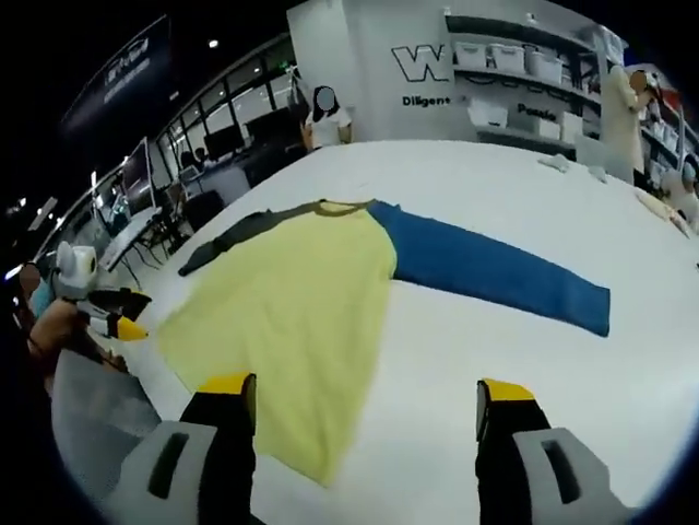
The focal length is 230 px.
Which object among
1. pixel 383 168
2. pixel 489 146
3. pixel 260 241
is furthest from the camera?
pixel 489 146

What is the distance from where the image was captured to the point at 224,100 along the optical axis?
279.8 centimetres

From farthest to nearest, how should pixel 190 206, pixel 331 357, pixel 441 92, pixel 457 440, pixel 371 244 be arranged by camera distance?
pixel 190 206 → pixel 441 92 → pixel 371 244 → pixel 331 357 → pixel 457 440

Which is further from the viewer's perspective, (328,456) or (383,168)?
(383,168)

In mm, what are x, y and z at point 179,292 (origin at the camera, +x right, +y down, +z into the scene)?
(-363, 36, 353)

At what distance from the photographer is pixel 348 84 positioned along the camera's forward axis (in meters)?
1.80

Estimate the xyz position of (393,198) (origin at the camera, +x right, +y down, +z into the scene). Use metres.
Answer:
(0.064, -0.154, 0.447)

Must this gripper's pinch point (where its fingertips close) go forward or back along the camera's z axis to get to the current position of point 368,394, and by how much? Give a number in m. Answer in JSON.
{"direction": "forward", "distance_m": 0.053}

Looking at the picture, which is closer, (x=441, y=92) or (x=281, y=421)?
(x=281, y=421)

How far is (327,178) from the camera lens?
2.048ft

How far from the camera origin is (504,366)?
171mm

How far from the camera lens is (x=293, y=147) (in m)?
1.94

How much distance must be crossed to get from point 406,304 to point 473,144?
861 millimetres

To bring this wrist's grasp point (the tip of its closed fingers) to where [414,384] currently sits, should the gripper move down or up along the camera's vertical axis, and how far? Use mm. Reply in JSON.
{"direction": "down", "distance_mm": 40}

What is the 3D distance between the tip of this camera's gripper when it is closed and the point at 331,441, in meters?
0.09

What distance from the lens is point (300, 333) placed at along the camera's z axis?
240mm

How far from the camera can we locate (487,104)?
1444mm

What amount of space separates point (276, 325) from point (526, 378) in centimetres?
27.1

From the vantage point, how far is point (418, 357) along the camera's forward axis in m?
0.20

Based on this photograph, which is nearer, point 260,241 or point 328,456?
point 328,456

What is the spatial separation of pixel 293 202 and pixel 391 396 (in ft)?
1.61

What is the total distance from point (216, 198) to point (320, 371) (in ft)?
8.49

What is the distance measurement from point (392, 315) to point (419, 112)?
8.513 ft

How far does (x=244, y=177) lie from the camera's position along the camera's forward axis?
1.82 meters

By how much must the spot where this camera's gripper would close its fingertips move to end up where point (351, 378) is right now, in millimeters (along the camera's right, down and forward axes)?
(-21, 38, 64)

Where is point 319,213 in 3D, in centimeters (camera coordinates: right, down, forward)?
(-8.5, -12.1, 44.3)

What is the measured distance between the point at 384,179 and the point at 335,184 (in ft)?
0.43
